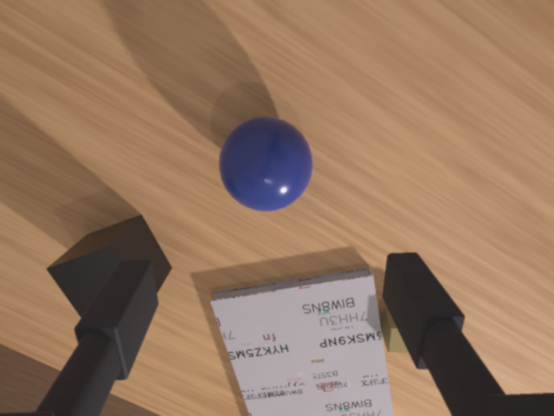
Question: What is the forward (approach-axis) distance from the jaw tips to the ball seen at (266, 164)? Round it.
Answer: 11 centimeters

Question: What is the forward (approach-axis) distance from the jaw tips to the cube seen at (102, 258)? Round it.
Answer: 12 centimeters

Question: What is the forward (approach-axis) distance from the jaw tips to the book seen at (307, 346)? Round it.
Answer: 15 centimeters

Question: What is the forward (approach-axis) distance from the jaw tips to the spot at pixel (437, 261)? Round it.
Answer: 15 centimeters

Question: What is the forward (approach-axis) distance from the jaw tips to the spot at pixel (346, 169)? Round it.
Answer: 16 centimeters

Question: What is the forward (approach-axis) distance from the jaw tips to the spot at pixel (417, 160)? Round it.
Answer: 16 centimeters

